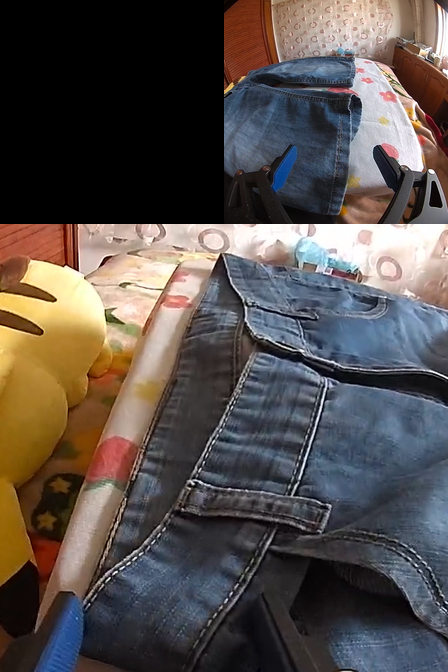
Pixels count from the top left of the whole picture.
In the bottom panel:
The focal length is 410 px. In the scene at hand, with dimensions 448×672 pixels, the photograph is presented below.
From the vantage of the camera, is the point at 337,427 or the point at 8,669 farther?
the point at 337,427

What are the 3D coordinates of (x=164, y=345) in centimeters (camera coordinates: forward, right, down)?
(26.4, -3.8, -6.9)

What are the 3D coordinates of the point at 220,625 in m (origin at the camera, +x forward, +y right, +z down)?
(0.112, 0.000, 0.051)

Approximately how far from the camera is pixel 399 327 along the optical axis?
0.351m

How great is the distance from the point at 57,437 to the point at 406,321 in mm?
420

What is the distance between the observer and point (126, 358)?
67.3 centimetres

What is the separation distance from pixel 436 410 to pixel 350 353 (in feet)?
0.296

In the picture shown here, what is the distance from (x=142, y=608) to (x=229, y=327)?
0.195m

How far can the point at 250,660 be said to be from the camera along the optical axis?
10.6 cm

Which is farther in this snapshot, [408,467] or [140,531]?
[408,467]

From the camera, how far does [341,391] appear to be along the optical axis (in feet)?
0.648

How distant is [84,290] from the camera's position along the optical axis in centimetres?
54.7

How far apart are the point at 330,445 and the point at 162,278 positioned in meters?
1.077

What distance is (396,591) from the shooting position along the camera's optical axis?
120mm

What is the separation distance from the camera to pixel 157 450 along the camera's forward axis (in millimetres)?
179

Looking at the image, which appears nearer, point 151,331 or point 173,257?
point 151,331

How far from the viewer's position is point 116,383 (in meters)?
0.618
